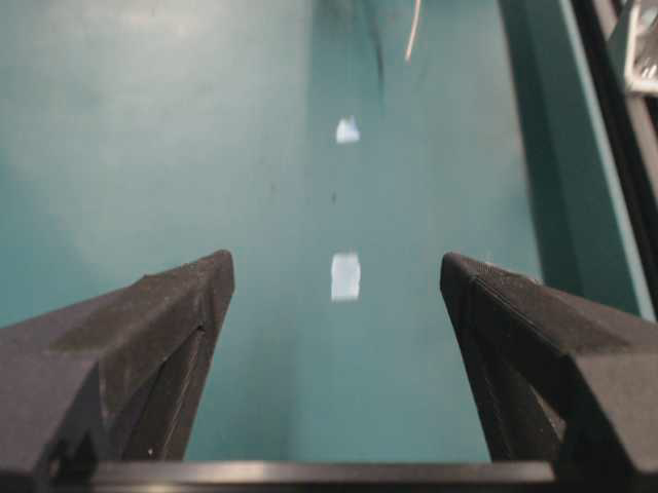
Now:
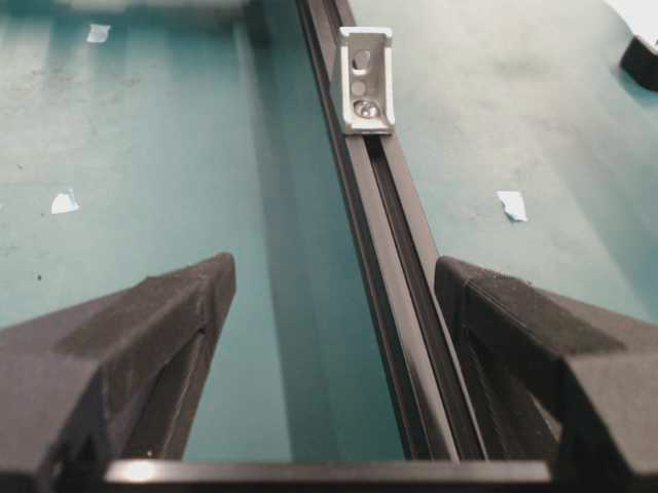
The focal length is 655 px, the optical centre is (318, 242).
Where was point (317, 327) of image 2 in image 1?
[578, 271]
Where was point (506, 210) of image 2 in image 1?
out of view
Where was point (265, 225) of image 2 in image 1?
[526, 170]
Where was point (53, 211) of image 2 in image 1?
[339, 140]
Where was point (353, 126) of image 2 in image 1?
[633, 87]
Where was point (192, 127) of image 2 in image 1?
[453, 67]
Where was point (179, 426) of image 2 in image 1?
on the gripper
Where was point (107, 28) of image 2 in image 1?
out of view
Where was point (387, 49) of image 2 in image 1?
out of view
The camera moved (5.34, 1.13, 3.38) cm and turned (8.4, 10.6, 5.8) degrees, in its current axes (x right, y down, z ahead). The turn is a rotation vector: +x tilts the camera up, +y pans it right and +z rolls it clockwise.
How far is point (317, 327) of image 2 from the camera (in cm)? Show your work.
In image 1: (578, 271)
Lens distortion: small
Corrected for the turn = (578, 271) rotated by (-8.4, -10.6, -5.8) degrees = (455, 345)
Parallax in x = 455 - 317 = 138 px
Pixels from centre = 455 - 318 = 137 px
Depth = (focal length * move right - pixels from centre * move ahead) / parallax = (655 * 5.34 - 137 * 3.38) / 138 = (3497.7 - 463.06) / 138 = 3034.64 / 138 = 22.0 cm
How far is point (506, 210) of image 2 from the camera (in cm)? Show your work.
In image 1: out of view, so can't triangulate
Depth by eye: about 27.3 cm
